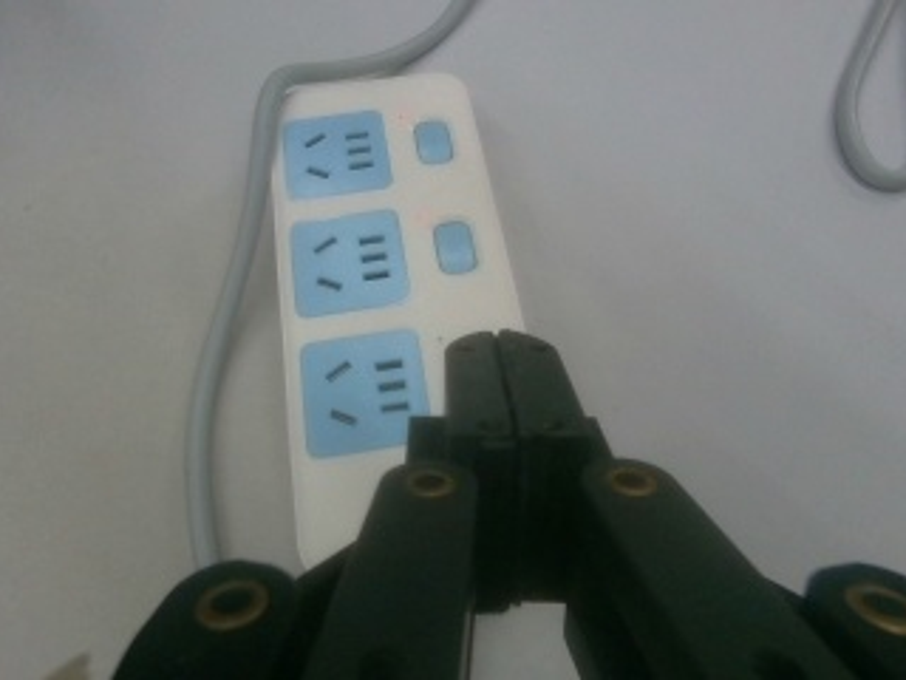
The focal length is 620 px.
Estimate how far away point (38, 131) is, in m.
0.244
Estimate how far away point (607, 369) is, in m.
0.203
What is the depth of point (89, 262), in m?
0.220
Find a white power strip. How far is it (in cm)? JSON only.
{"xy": [389, 239], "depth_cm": 18.9}
